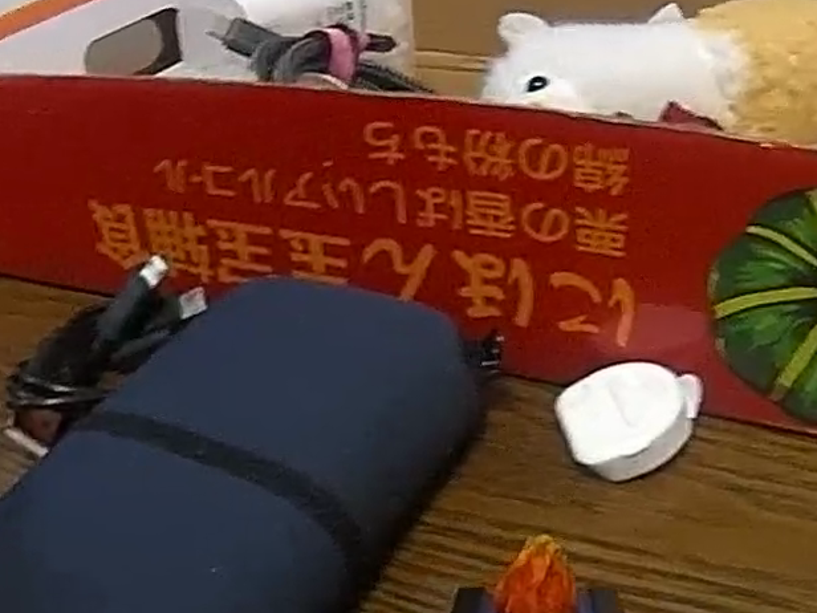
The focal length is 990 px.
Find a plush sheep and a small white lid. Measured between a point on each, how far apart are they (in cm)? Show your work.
Plush sheep: pixel (780, 69), depth ~ 26.6 cm
Small white lid: pixel (625, 423), depth ~ 20.9 cm
Gap in the image plane ~ 11.0 cm
Depth gap = 26.6 - 20.9 = 5.7 cm
Straight-line distance = sqrt(gap in the image plane**2 + depth gap**2) = sqrt(11.0**2 + 5.7**2) = 12.4 cm
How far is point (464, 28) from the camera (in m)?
0.432
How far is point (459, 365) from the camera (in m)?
0.210
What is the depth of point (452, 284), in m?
0.228
